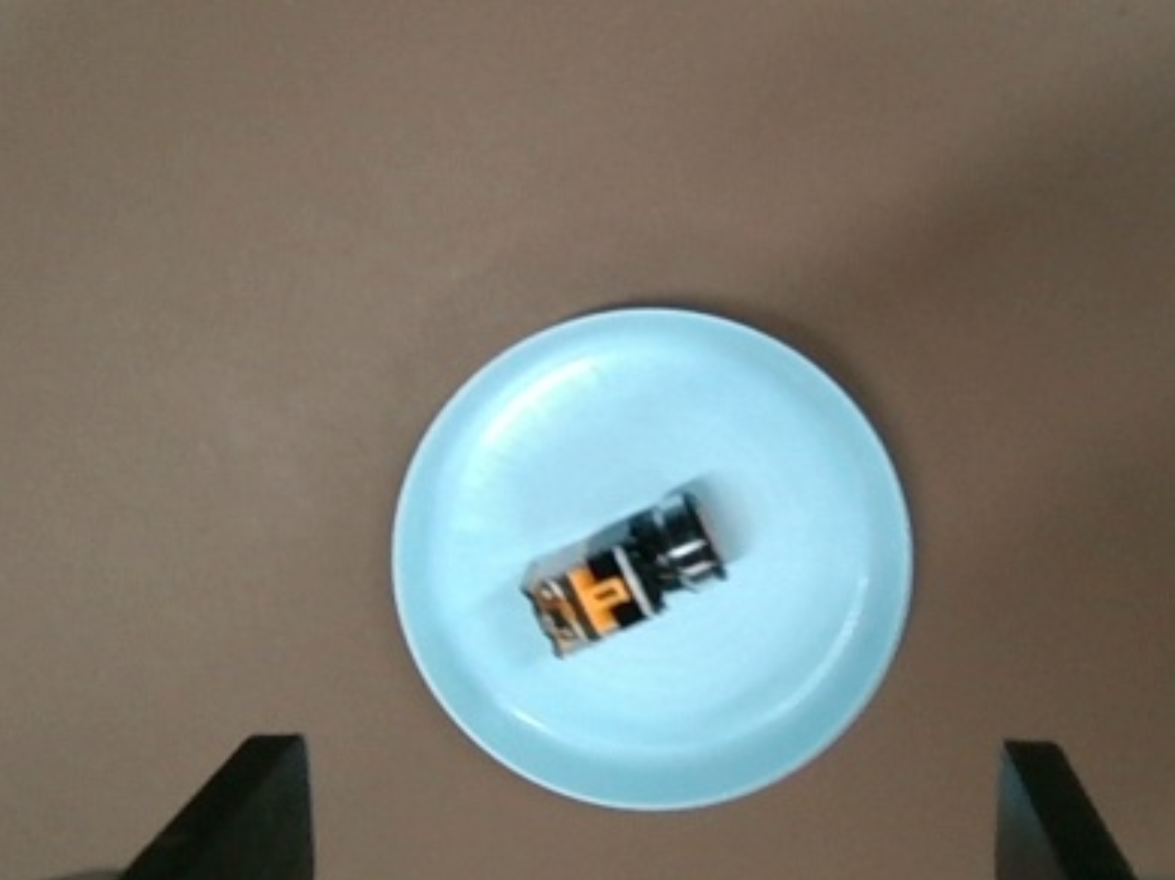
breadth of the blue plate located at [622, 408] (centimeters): 18.4
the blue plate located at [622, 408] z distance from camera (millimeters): 420
